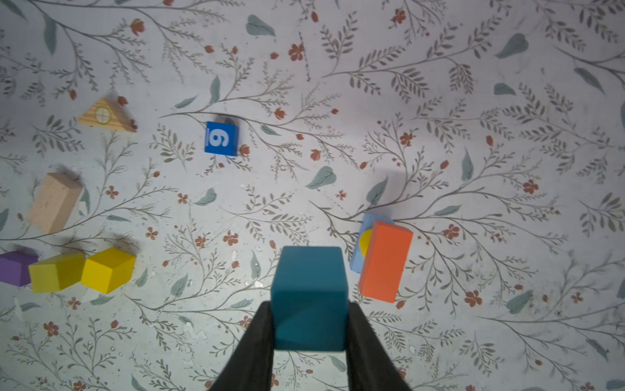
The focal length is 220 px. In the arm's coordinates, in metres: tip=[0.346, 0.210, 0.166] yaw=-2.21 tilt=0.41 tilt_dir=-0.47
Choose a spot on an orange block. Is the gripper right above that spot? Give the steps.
Orange block: at (385, 261)
Where the gripper would land: (308, 315)
Offset right in the image ≈ 0.057 m
Offset up in the image ≈ -0.010 m (measured parallel to the ground, though from here the point appears above the landing spot)
Image right, in the arm's axes = (cos(yaw), sin(yaw)) = (cos(-2.21), sin(-2.21)) = (-0.597, -0.803)
Image up, in the arm's axes = (-sin(yaw), cos(yaw)) = (0.803, -0.597)
Move = offset right × image right + offset up × image up = 0.057 × (-0.597, -0.803) + (-0.010) × (0.803, -0.597) = (-0.042, -0.040) m
New position = tip + move = (0.346, 0.210) + (-0.042, -0.040) = (0.304, 0.170) m
Length of the move = √((-0.042)² + (-0.040)²) = 0.058 m
Lined up (within 0.02 m)? 0.058 ≥ 0.02, so no
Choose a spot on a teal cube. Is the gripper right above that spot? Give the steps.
Teal cube: at (309, 291)
Where the gripper would land: (308, 315)
Offset right in the image ≈ 0.002 m
Offset up in the image ≈ 0.015 m
Image right, in the arm's axes = (cos(yaw), sin(yaw)) = (cos(-2.21), sin(-2.21)) = (-0.597, -0.803)
Image up, in the arm's axes = (-sin(yaw), cos(yaw)) = (0.803, -0.597)
Move = offset right × image right + offset up × image up = 0.002 × (-0.597, -0.803) + 0.015 × (0.803, -0.597) = (0.011, -0.011) m
New position = tip + move = (0.346, 0.210) + (0.011, -0.011) = (0.357, 0.199) m
Length of the move = √(0.011² + (-0.011)²) = 0.016 m
Lined up (within 0.02 m)? 0.016 < 0.02, so yes
